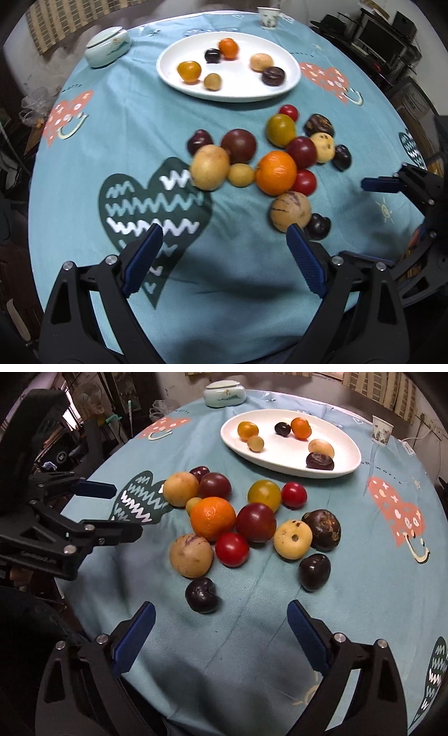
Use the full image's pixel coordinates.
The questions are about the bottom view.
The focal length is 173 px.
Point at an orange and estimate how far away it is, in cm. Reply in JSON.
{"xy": [212, 517], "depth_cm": 15.5}
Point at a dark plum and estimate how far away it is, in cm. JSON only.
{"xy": [202, 594], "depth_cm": 14.4}
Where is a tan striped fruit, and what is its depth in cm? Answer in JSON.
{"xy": [191, 555], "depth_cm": 14.5}
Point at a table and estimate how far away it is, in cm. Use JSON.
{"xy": [364, 568], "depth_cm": 14.4}
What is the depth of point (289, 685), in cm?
11.1
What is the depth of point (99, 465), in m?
1.349
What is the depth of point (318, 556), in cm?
13.6
